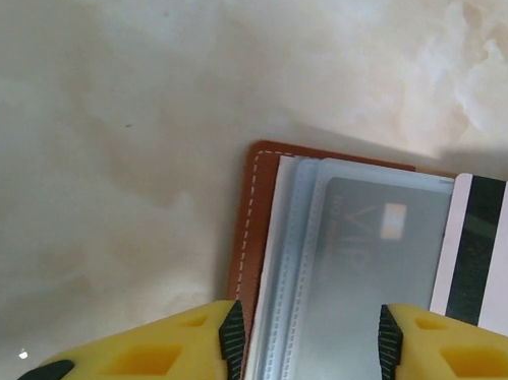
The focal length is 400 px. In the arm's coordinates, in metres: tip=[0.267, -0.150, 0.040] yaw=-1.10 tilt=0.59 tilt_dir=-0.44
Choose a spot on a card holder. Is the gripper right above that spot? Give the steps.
Card holder: at (256, 234)
Spot straight below the gripper: (272, 286)
Gap right in the image ≈ -0.004 m
Gap up in the image ≈ 0.016 m
Image right, in the arm's axes = (cos(yaw), sin(yaw)) = (cos(-1.10), sin(-1.10)) = (0.454, -0.891)
Image up, in the arm's axes = (-sin(yaw), cos(yaw)) = (0.891, 0.454)
Move = gap right × image right + gap up × image up = -0.004 × (0.454, -0.891) + 0.016 × (0.891, 0.454) = (0.012, 0.011) m
Target = tip + move = (0.267, -0.150) + (0.012, 0.011) = (0.279, -0.139) m
Distance to move = √(0.012² + 0.011²) = 0.016 m
Lined up (within 0.02 m)? 0.016 < 0.02, so yes
